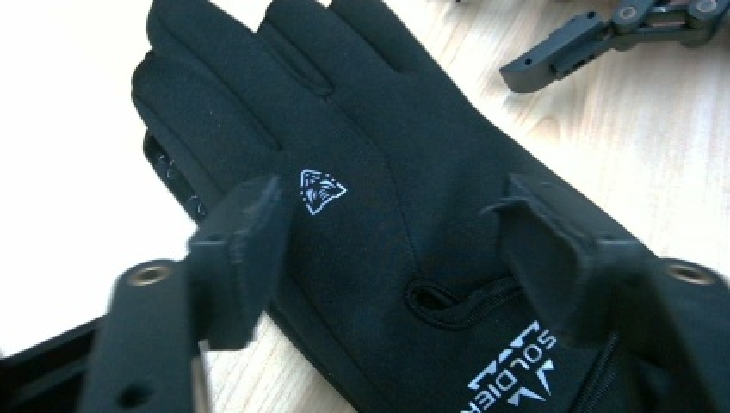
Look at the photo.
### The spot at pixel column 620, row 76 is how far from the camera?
199 mm.

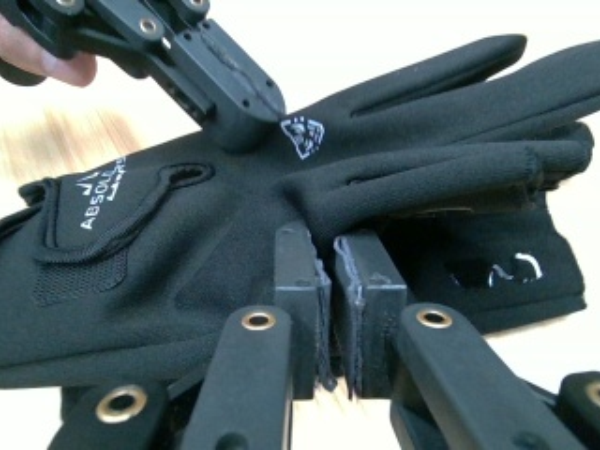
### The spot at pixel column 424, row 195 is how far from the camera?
92 mm.

